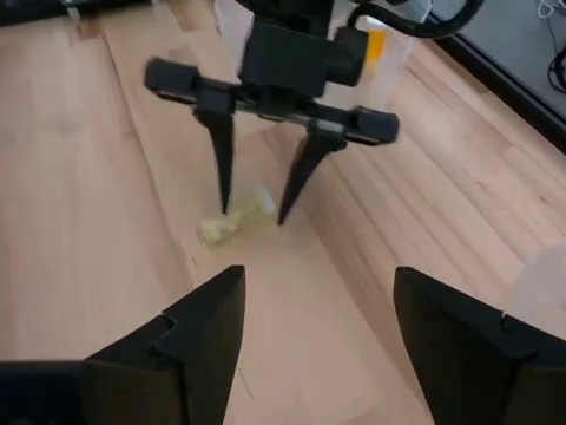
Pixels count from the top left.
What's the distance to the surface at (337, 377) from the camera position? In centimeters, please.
The z-distance from the camera to the surface at (337, 377) is 25.7 centimeters.
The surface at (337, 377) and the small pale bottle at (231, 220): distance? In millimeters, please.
The distance from the surface at (337, 377) to the small pale bottle at (231, 220) is 151 millimeters.
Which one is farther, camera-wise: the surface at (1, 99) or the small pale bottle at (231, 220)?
Comparing how far the surface at (1, 99) and the small pale bottle at (231, 220) are from the camera, the farther is the surface at (1, 99).
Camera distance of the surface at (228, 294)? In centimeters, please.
In this image, the depth of the surface at (228, 294) is roughly 8.4 centimeters.
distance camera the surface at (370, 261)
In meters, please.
The surface at (370, 261) is at a depth of 0.308 meters.
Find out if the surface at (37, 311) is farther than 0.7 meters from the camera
No
